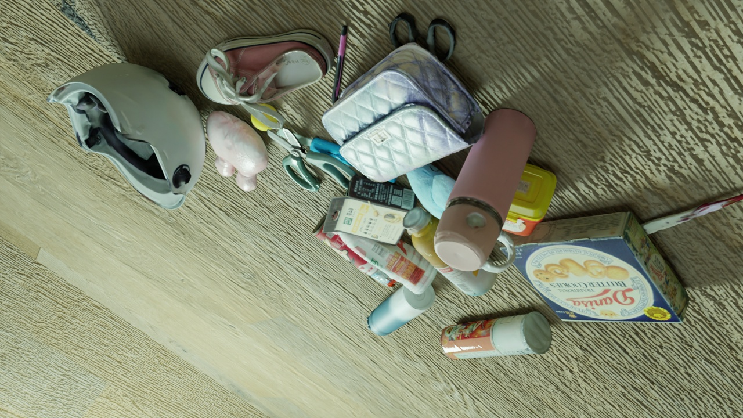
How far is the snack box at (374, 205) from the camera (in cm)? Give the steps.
Edges: (327, 211), (404, 229)
Actual size across the view ~ 12.4 cm
Apparent size = sqrt((404 - 327)**2 + (229 - 211)**2) = 79 px
Focal length ~ 530 px
Depth = focal length * actual size / apparent size = 530 * 12.4 / 79 = 83.2 cm
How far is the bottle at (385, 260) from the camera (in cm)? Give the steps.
Edges: (335, 231), (425, 290)
Actual size across the view ~ 18.5 cm
Apparent size = sqrt((425 - 335)**2 + (290 - 231)**2) = 108 px
Depth = focal length * actual size / apparent size = 530 * 18.5 / 108 = 90.8 cm
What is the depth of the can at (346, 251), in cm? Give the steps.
Edges: (318, 222), (375, 278)
Actual size across the view ~ 14.2 cm
Apparent size = sqrt((375 - 318)**2 + (278 - 222)**2) = 80 px
Depth = focal length * actual size / apparent size = 530 * 14.2 / 80 = 94.1 cm
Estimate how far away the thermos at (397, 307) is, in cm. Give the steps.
Edges: (368, 327), (432, 286)
Actual size across the view ~ 15.2 cm
Apparent size = sqrt((432 - 368)**2 + (327 - 286)**2) = 76 px
Depth = focal length * actual size / apparent size = 530 * 15.2 / 76 = 106.0 cm
